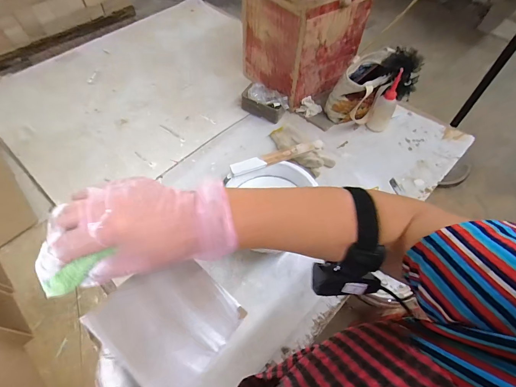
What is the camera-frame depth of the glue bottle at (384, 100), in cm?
81.1
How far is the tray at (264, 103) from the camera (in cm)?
87.0
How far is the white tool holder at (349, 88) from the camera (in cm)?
83.1
